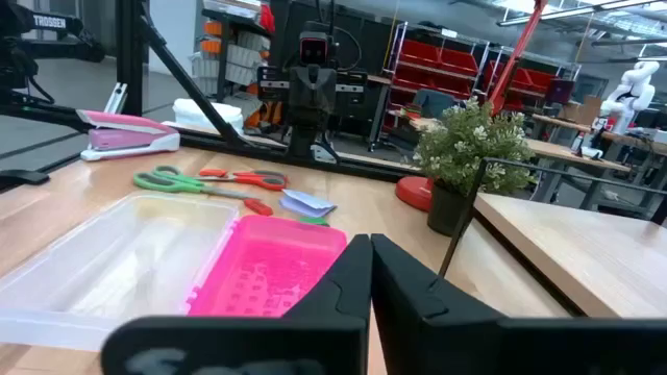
the point at x=313, y=276 depth (from camera): 37.9 cm
the point at x=538, y=125 depth from viewpoint: 354.8 cm
the point at x=444, y=190 camera distance: 53.4 cm
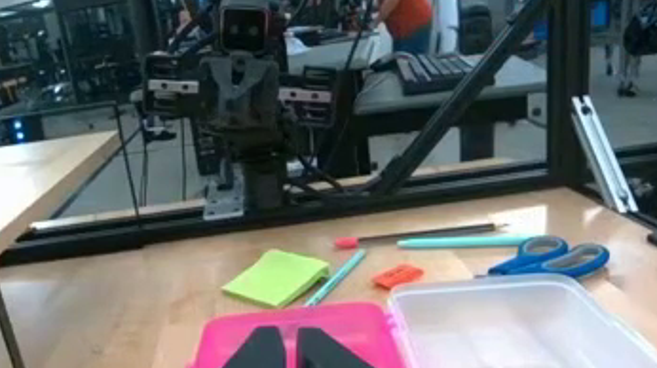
the point at x=375, y=122 depth (from camera): 113.5 cm
the point at x=468, y=82 depth from viewpoint: 75.8 cm
the point at x=523, y=363 camera distance: 42.4 cm
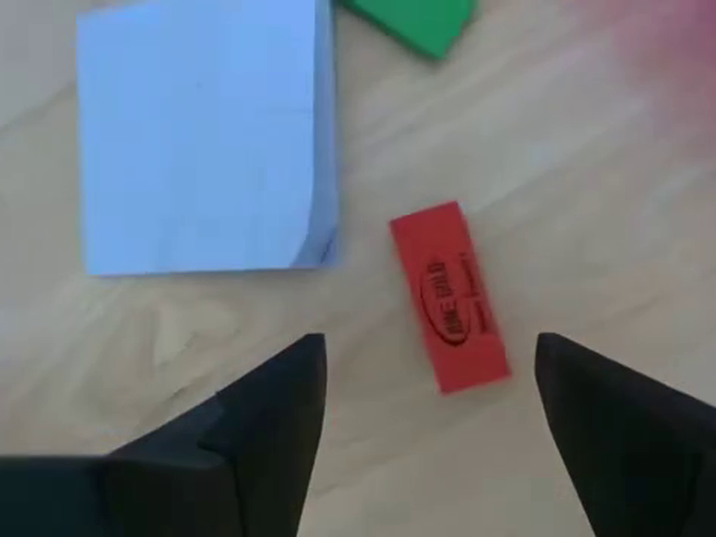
the point at x=315, y=290 depth (from camera): 14.1 cm
the point at x=339, y=227 depth from viewpoint: 13.9 cm
the point at x=331, y=81 camera distance: 13.2 cm
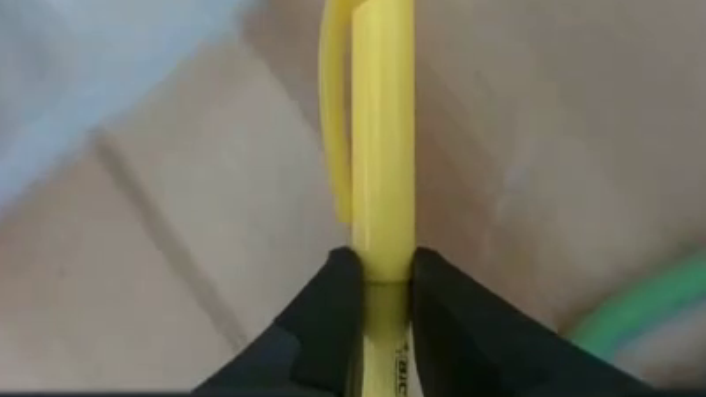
the point at x=590, y=175 depth (from camera): 12.2 cm
the point at x=80, y=92 depth from viewpoint: 13.6 cm
the point at x=405, y=265 camera distance: 10.8 cm
